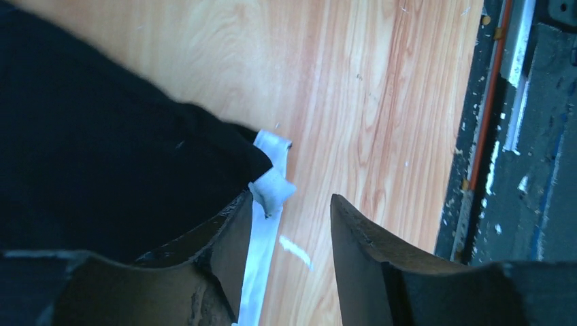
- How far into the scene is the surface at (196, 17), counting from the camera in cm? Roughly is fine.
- approx. 17 centimeters
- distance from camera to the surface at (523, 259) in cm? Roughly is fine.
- approx. 25 centimeters
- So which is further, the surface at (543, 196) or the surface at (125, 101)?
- the surface at (543, 196)
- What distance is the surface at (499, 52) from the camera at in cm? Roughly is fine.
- approx. 23 centimeters
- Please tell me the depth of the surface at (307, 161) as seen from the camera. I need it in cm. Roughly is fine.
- approx. 19 centimeters
